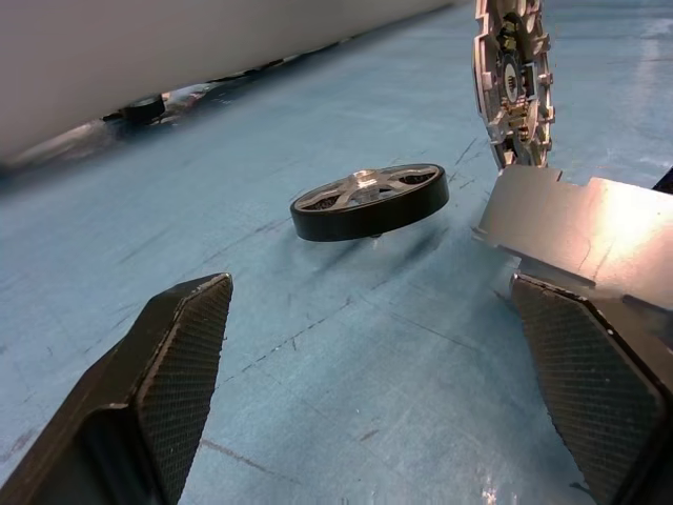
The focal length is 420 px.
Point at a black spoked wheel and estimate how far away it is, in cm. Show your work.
Location: (372, 202)
Edges: (295, 227), (445, 177)
Size in the image = √((445 − 295)² + (227 − 177)²) = 158 px
Actual size ≈ 7.4 cm
Depth = focal length × actual size ÷ size in the image = 420 × 7.4 ÷ 158 = 19.7 cm
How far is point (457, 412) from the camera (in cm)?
13.7
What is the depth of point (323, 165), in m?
0.307
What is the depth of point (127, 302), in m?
0.218
